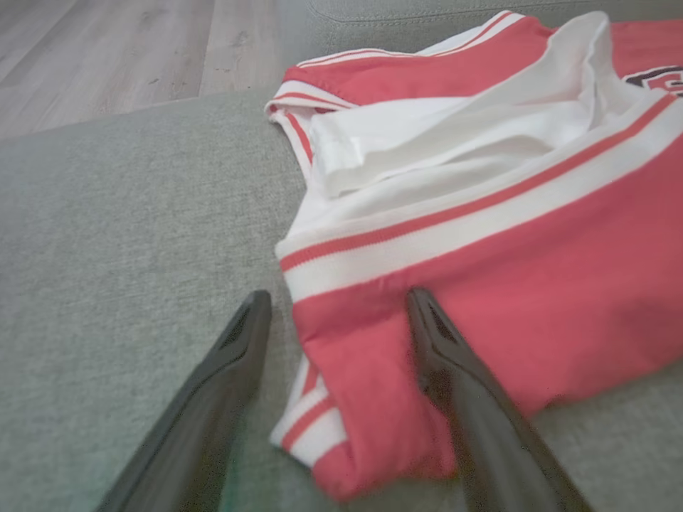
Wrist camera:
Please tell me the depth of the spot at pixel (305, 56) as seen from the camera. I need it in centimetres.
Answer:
42.0 centimetres
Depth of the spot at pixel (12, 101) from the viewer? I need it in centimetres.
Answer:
103.7 centimetres
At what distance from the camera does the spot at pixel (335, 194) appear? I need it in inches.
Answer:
4.3 inches
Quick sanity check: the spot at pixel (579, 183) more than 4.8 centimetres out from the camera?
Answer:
yep
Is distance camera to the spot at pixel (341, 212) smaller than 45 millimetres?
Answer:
nope
